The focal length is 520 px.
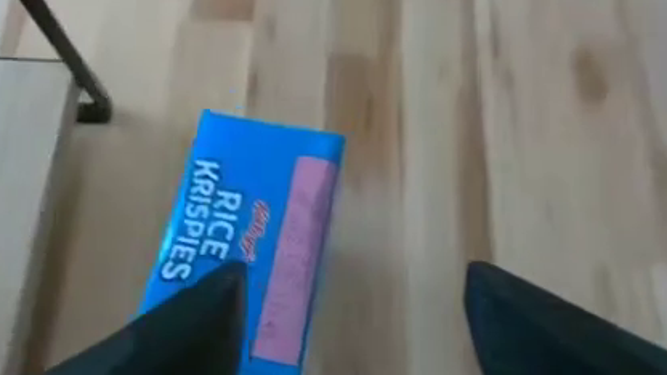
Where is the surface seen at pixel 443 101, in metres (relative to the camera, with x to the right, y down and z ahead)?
(0.061, -0.048, 0.295)

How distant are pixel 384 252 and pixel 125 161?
0.143 m

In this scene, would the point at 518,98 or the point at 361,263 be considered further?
the point at 518,98

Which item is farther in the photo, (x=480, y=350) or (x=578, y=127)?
(x=578, y=127)

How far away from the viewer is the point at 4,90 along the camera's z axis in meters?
0.232

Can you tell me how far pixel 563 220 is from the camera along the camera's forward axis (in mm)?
271

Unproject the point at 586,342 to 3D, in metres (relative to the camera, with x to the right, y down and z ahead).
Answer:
(0.035, 0.021, 0.072)

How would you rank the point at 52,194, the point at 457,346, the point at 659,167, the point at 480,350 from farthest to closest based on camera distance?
the point at 659,167 > the point at 457,346 > the point at 52,194 > the point at 480,350

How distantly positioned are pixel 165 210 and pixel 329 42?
5.31 inches

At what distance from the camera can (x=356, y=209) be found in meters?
0.268

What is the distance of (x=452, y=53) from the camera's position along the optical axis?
30.7 centimetres

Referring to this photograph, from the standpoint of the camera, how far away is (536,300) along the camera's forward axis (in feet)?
0.286

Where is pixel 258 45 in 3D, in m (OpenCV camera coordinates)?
(-0.044, -0.083, 0.303)

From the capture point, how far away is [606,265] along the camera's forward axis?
0.263 metres

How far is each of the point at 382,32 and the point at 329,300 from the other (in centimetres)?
16.1

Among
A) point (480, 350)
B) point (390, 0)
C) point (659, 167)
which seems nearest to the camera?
point (480, 350)

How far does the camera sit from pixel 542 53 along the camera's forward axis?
31.0 cm

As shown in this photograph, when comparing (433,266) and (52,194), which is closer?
(52,194)

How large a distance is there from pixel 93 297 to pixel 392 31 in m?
0.219

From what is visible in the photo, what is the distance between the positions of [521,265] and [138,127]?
213 millimetres

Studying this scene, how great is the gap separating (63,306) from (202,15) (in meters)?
0.181

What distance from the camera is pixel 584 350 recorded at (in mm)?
70

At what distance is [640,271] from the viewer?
0.263 meters
